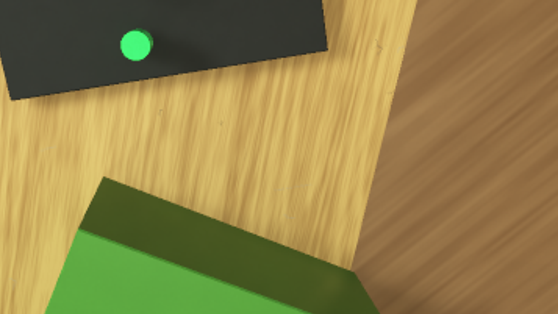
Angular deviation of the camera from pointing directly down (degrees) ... 14 degrees
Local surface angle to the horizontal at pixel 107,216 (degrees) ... 90 degrees
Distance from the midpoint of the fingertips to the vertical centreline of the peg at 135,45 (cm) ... 7 centimetres
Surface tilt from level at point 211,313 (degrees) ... 0 degrees
